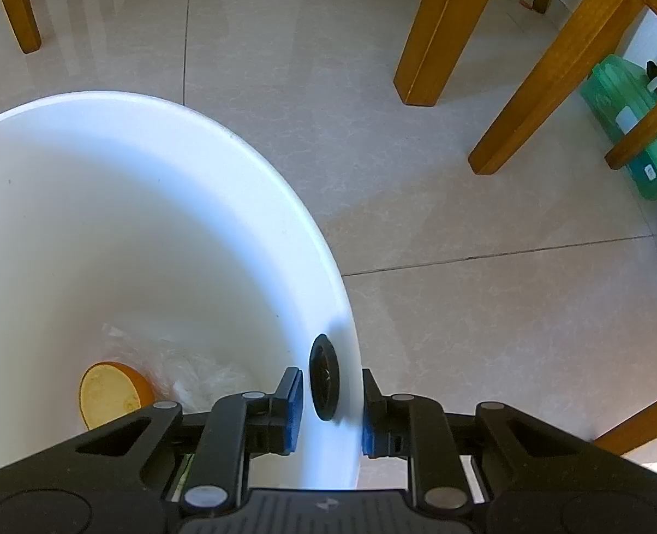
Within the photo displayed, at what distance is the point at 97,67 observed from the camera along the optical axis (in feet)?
1.649

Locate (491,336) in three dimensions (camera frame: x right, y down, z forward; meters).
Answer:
(0.192, 0.080, 0.430)

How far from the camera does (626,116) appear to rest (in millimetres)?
607

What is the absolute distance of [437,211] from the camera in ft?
1.599

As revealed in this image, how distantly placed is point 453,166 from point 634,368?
41.7 cm

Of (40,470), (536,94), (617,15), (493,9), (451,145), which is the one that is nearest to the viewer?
(40,470)

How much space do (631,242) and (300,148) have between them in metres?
0.586

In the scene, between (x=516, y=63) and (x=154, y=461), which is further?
(x=516, y=63)

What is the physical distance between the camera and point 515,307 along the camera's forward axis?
452 mm

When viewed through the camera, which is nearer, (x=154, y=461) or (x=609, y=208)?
(x=154, y=461)

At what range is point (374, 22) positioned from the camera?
0.654 metres

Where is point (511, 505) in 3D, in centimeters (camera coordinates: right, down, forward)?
(2.9, 3.8, 4.9)

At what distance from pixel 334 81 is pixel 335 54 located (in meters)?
0.074

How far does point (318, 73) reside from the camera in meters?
0.558

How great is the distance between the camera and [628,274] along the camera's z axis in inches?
20.45

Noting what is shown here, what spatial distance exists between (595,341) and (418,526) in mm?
548

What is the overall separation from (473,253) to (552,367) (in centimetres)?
17.9

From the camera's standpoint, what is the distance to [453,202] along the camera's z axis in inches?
19.61

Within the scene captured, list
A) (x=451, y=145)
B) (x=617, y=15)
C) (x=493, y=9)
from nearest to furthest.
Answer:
(x=617, y=15) → (x=451, y=145) → (x=493, y=9)

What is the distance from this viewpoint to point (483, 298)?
1.470ft

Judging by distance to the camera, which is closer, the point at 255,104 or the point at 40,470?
the point at 40,470

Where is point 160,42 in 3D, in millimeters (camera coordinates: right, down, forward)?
(-280, -379, 542)

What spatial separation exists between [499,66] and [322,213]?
53.7 centimetres
